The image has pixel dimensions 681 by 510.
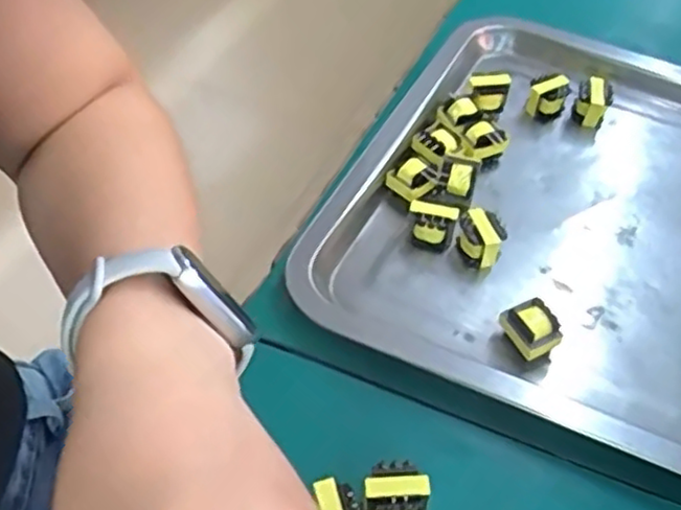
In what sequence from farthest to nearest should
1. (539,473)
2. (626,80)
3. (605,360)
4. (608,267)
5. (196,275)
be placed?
(626,80), (608,267), (605,360), (539,473), (196,275)

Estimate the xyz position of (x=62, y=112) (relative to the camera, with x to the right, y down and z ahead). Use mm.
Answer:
(-122, -62, 326)

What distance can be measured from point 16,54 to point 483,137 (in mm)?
232

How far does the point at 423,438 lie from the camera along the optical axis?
31.1 centimetres

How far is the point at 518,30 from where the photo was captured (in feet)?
1.545

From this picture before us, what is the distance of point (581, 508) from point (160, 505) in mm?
188

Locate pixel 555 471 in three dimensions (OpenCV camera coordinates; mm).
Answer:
(90, 90, 292)

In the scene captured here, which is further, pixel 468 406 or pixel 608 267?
pixel 608 267

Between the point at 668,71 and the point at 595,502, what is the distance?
29.2cm

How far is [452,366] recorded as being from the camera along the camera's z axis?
1.002ft

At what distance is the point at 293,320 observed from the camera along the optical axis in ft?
1.085

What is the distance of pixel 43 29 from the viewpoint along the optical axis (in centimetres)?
30.8

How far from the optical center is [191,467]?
0.186 meters

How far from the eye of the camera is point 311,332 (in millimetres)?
326

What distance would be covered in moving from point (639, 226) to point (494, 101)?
0.113m

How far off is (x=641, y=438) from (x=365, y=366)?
0.118m

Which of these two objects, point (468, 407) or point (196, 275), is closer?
point (196, 275)

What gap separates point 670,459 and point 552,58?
0.925ft

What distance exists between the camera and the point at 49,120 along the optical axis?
0.324 m

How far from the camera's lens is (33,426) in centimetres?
40.6

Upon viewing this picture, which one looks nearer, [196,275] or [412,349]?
[196,275]

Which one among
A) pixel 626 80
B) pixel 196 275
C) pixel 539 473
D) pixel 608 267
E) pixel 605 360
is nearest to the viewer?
pixel 196 275

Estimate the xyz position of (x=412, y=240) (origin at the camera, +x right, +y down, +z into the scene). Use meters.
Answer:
(0.038, -0.007, 0.374)
